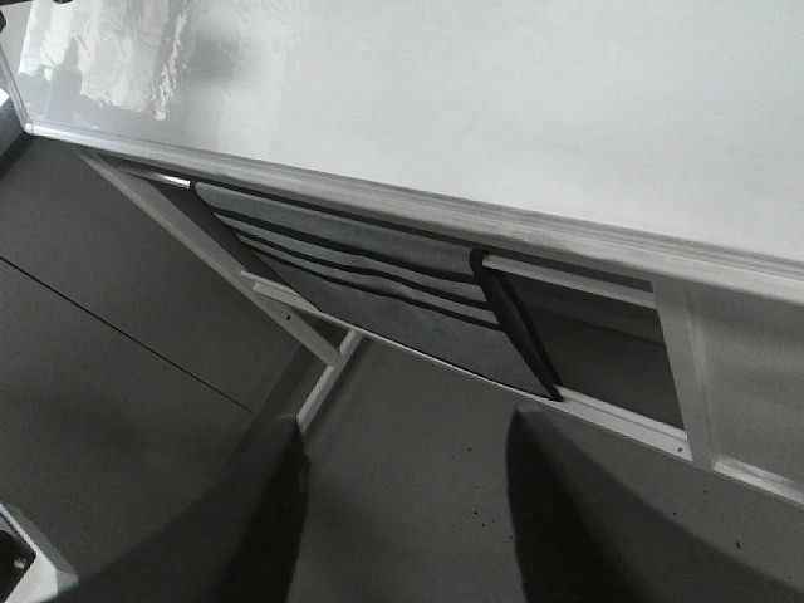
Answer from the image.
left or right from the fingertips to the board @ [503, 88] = right
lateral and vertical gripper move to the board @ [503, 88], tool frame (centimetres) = 5.0 to the right, 5.6 up
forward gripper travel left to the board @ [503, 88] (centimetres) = 22.4
